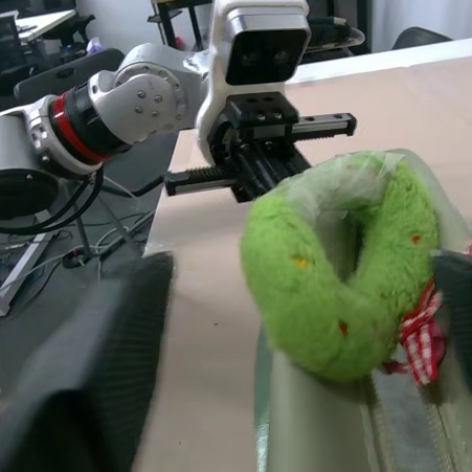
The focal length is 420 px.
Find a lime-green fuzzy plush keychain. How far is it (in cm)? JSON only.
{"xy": [333, 320], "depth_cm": 10.6}
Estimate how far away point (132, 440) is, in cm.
7.2
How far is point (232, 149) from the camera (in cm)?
24.9
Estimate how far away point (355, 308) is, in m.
0.108
